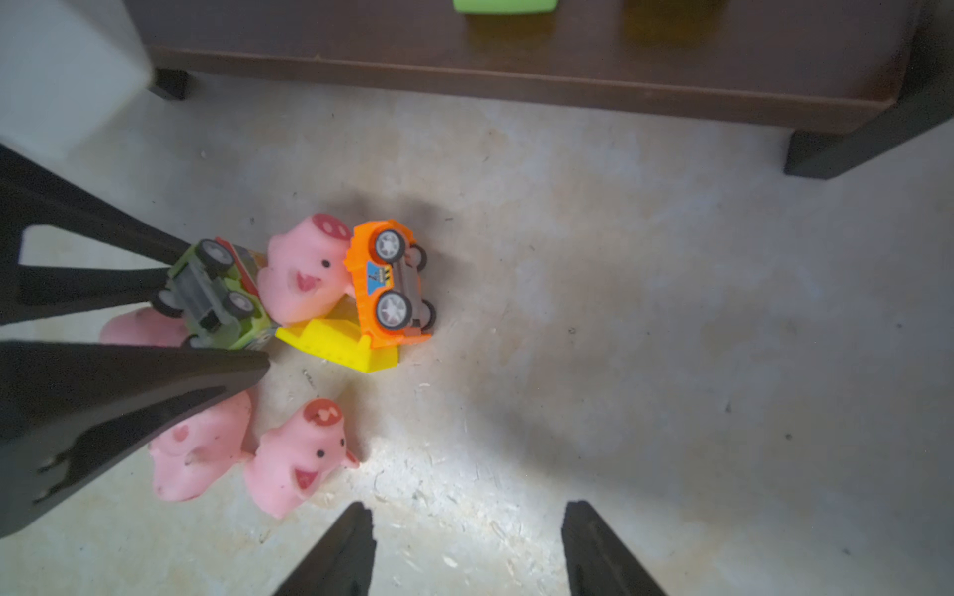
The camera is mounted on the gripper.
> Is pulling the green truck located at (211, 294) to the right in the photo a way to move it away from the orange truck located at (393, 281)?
no
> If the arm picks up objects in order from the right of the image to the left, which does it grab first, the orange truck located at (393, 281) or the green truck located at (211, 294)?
the orange truck
